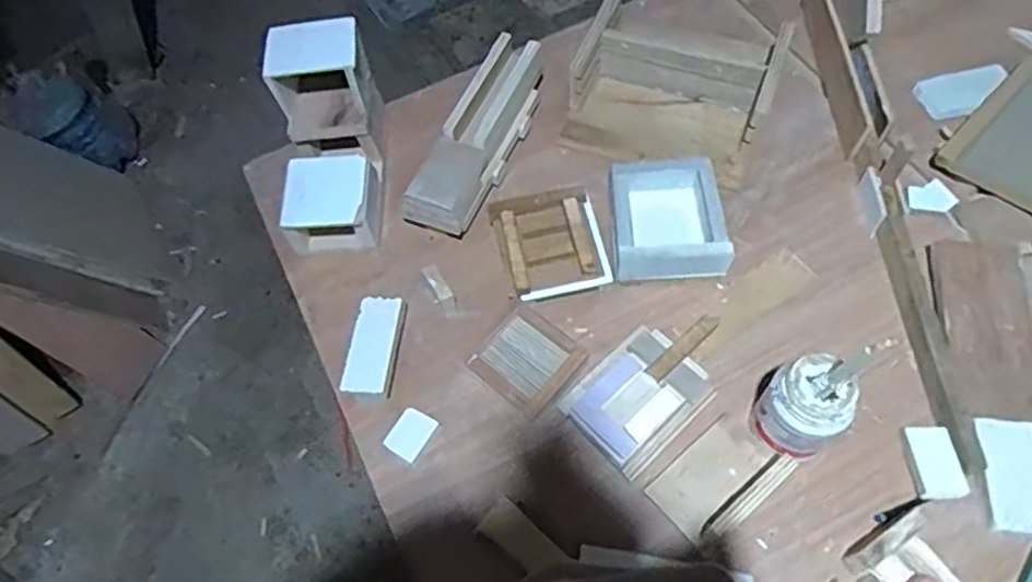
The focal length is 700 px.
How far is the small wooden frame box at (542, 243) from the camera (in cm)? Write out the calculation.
Opposite edges: (532, 194), (561, 296)
Real size ~ 13.0 cm
Size in the image = sqrt((561 - 532)**2 + (296 - 194)**2) = 106 px
Depth = focal length * real size / size in the image = 700 * 13.0 / 106 = 85.8 cm
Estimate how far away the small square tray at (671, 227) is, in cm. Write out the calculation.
Opposite edges: (613, 243), (733, 244)
Real size ~ 14.7 cm
Size in the image = sqrt((733 - 613)**2 + (244 - 243)**2) = 120 px
Depth = focal length * real size / size in the image = 700 * 14.7 / 120 = 85.8 cm
